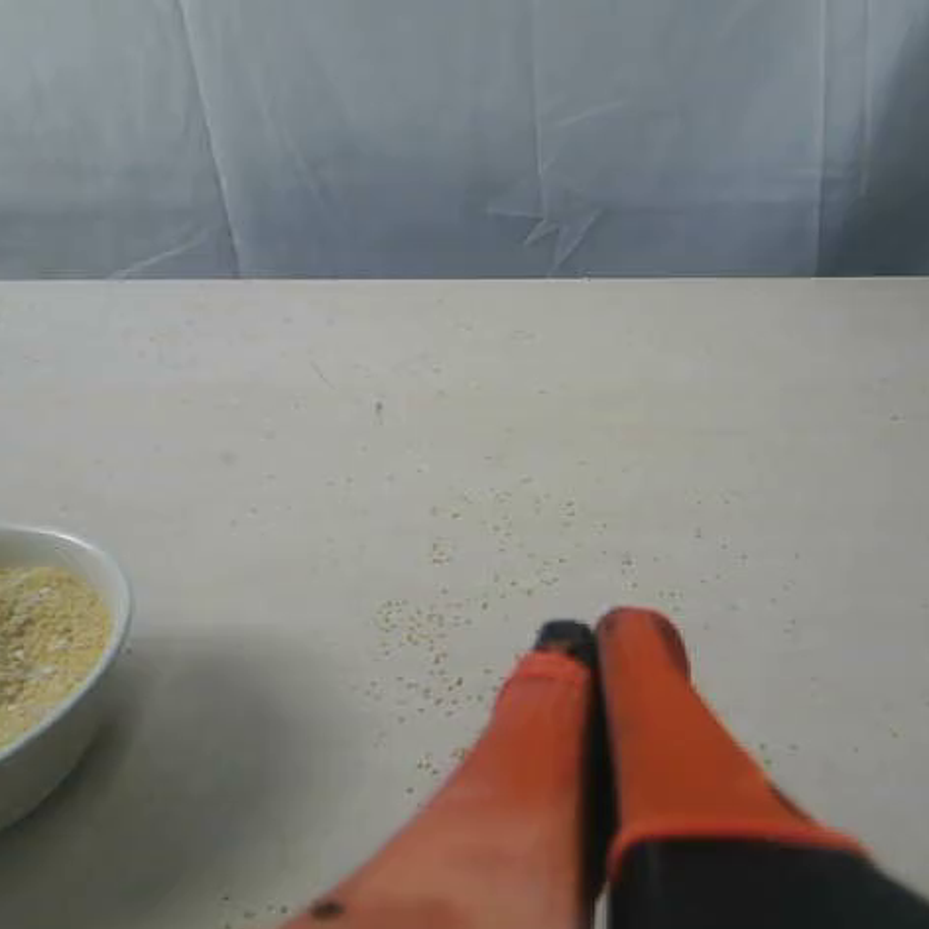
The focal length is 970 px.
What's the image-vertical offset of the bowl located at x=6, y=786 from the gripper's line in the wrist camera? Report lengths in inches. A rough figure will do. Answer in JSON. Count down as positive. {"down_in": 4}
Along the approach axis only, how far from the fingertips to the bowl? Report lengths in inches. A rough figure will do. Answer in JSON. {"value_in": 5}
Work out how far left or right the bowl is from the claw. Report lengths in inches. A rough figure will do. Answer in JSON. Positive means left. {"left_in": 6}
